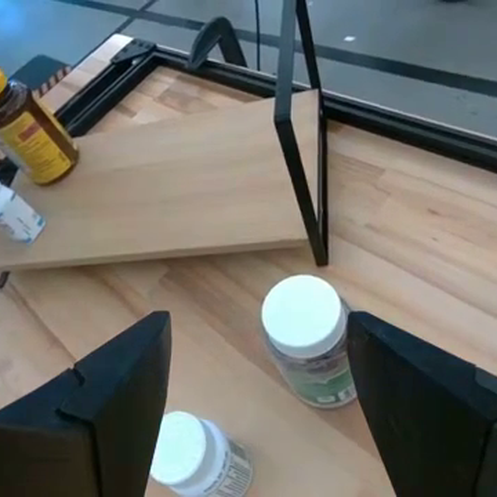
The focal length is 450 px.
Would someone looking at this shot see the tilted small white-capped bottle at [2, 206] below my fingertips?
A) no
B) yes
A
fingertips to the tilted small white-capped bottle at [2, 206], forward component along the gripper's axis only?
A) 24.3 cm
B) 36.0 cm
B
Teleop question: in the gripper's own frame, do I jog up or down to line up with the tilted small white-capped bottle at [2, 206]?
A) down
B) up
A
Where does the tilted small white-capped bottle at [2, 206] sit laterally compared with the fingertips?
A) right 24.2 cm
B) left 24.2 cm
B
